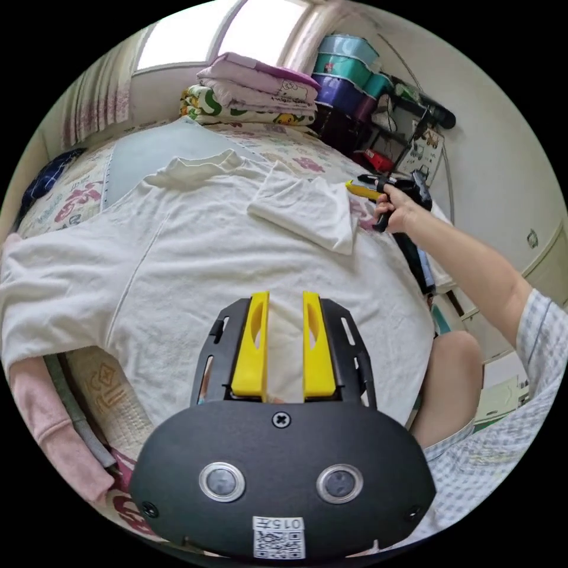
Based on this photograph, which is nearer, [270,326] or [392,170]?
[270,326]

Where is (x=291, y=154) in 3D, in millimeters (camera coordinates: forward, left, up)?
(706, -29, 713)

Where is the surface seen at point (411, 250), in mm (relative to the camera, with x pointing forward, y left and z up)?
(509, -469, 147)

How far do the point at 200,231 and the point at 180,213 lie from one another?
7.6 cm

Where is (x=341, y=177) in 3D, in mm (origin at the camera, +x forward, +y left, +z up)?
(731, -289, 586)

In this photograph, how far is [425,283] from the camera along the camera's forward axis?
47.5 centimetres

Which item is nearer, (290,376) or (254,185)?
(290,376)

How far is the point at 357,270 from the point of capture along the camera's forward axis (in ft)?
1.17

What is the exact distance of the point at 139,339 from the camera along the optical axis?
0.17 meters

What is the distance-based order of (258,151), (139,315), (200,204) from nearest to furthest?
(139,315), (200,204), (258,151)

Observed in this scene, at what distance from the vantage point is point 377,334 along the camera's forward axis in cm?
30.0

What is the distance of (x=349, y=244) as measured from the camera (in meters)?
0.37

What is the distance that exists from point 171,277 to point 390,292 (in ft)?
1.53

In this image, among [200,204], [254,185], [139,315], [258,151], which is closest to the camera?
[139,315]

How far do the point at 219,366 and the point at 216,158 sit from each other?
567mm

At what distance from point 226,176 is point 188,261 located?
0.997 ft

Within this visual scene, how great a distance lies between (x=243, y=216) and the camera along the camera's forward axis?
0.33 metres

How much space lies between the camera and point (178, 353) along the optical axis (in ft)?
0.60

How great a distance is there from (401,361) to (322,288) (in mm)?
241

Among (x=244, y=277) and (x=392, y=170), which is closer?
(x=244, y=277)

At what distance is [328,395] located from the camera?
0.201ft

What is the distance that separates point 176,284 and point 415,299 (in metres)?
0.59

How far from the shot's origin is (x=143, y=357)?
0.524ft
